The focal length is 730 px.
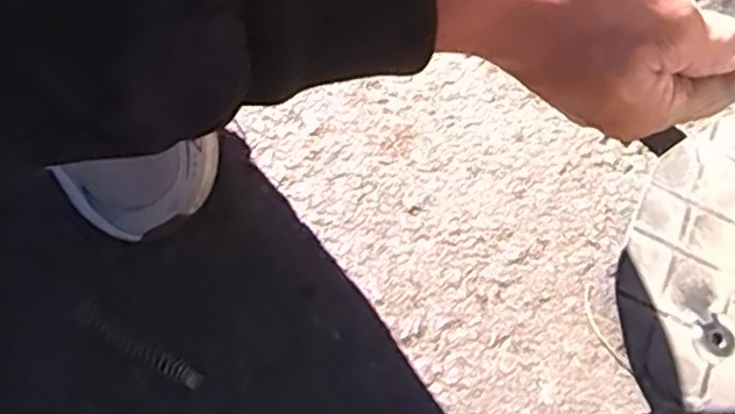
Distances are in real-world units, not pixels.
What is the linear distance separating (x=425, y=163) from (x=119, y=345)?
24.4 centimetres

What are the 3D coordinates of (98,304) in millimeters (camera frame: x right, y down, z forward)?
(-175, 63, 478)

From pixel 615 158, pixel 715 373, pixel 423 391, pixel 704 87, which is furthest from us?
pixel 615 158

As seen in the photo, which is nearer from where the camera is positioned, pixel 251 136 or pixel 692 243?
pixel 692 243

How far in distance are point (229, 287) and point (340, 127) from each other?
14.8cm

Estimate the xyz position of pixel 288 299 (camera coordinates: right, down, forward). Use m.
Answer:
(-0.052, 0.062, 0.489)

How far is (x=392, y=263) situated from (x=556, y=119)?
17.1 cm

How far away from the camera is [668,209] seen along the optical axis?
0.230 metres

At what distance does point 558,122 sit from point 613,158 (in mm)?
48

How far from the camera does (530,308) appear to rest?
1.587 ft

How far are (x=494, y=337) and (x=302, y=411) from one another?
13.1 cm

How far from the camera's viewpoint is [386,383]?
46.2cm

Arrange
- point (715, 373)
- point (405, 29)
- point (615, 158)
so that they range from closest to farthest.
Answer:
point (715, 373) → point (405, 29) → point (615, 158)

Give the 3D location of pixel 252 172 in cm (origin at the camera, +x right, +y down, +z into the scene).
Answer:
(-8.3, -2.5, 53.3)

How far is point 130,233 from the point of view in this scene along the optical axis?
48.9 cm

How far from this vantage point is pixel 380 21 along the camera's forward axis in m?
0.252

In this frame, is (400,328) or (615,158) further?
(615,158)

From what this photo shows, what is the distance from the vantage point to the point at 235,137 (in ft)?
1.800

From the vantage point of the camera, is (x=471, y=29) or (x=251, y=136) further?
(x=251, y=136)

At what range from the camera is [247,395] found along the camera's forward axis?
17.90 inches

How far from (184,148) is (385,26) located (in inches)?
10.82

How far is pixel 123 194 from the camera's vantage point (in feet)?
1.593

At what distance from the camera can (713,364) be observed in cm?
21.3
